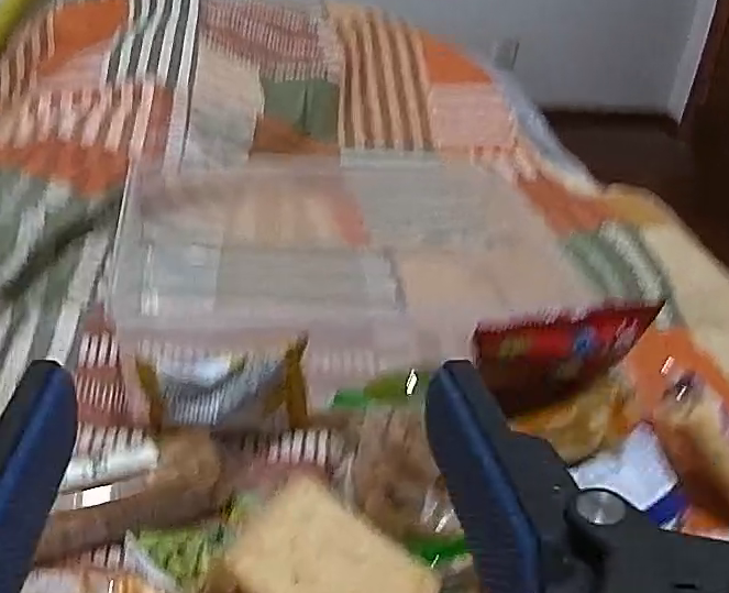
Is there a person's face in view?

No, there is no face in view.

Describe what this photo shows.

A gripper with dark blue and black fingers reaches over a bed covered with a patchwork blanket. A clear plastic container sits on the blanket, with a jumble of packets and other small items in front of it. A pale wall and a dark floor are visible in the background.

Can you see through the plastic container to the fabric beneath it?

Yes, the fabric shows through the clear plastic.

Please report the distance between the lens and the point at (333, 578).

roughly 22 cm

